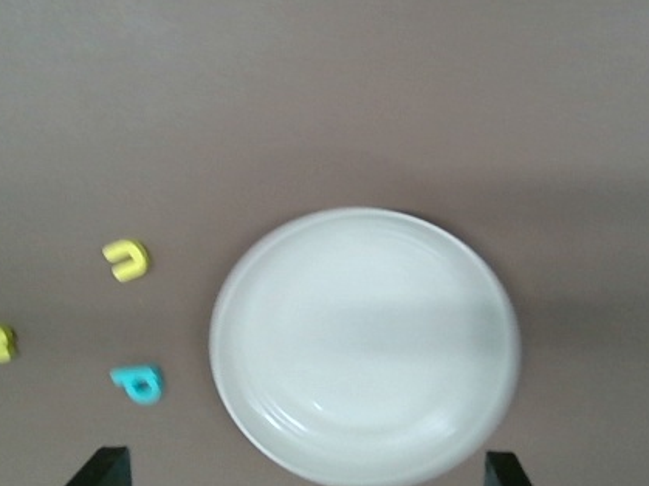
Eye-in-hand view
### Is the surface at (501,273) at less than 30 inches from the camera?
yep

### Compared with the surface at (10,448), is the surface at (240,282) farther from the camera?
nope

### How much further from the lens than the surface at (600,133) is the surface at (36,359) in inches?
2.6 inches

